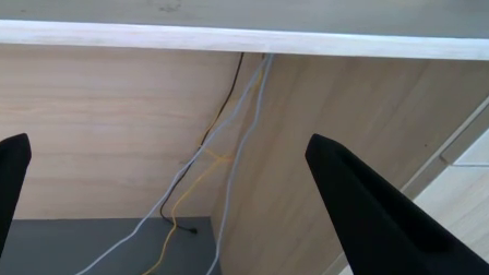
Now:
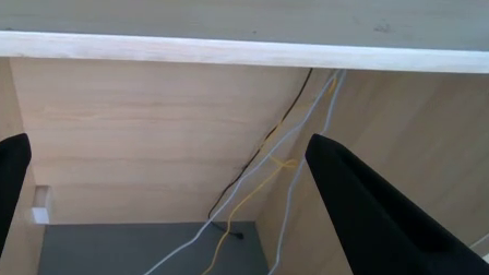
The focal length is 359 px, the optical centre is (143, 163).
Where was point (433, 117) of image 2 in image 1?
[334, 106]
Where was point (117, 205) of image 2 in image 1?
[68, 199]
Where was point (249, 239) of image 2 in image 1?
[203, 234]
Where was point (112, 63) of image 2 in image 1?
[39, 56]
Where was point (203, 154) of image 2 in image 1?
[146, 148]
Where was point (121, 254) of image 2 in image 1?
[71, 248]
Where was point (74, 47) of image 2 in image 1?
out of view
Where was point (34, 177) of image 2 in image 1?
out of view
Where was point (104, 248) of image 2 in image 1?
[55, 242]
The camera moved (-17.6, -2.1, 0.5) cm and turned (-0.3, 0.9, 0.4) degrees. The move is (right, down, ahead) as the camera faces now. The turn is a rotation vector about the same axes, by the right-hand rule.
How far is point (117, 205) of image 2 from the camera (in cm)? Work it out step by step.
In image 1: (68, 199)
Lens distortion: small
Corrected for the turn = (68, 199) rotated by (0.3, -0.9, -0.4) degrees = (62, 198)
Shift in x = 62 - 117 = -55 px
Pixels from centre = 62 - 143 = -81 px
Depth = (focal length * move right - pixels from centre * move ahead) / shift = (359 * (-17.6) - (-81) * 0.5) / (-55) = (-6318.4 - (-40.5)) / (-55) = -6277.9 / (-55) = 114.1 cm
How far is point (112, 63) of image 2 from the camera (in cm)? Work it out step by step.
In image 1: (39, 56)
Lens distortion: small
Corrected for the turn = (39, 56) rotated by (0.3, -0.9, -0.4) degrees = (32, 54)
Shift in x = 32 - 112 = -80 px
Pixels from centre = 32 - 143 = -111 px
Depth = (focal length * move right - pixels from centre * move ahead) / shift = (359 * (-17.6) - (-111) * 0.5) / (-80) = (-6318.4 - (-55.5)) / (-80) = -6262.9 / (-80) = 78.3 cm
